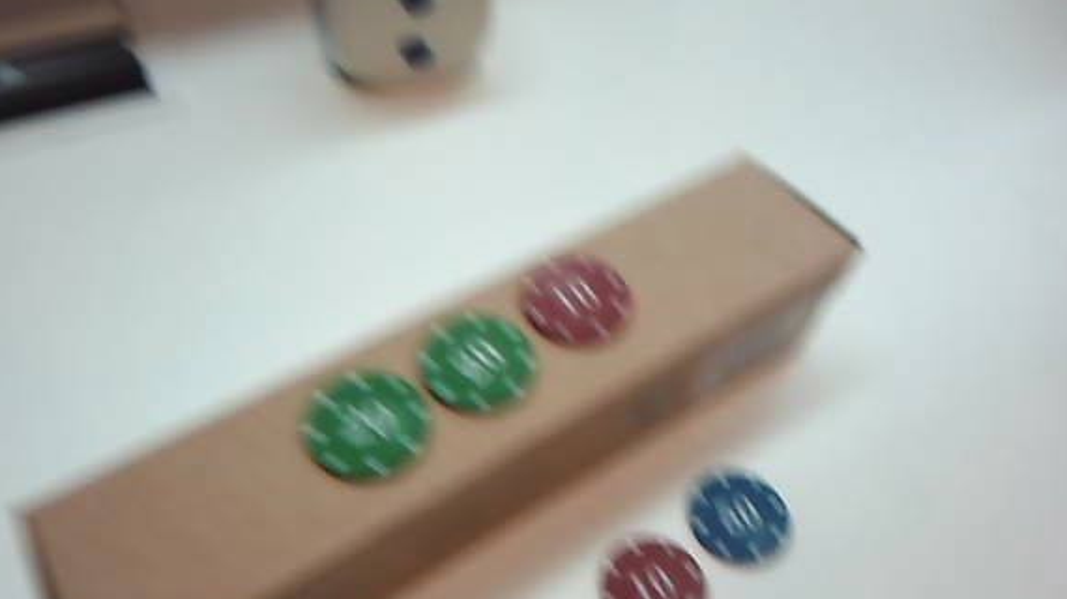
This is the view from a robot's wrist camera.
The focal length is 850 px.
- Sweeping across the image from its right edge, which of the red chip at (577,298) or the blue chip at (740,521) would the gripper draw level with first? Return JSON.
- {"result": "the blue chip"}
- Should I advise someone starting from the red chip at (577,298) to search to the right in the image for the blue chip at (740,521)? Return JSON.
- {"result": "yes"}
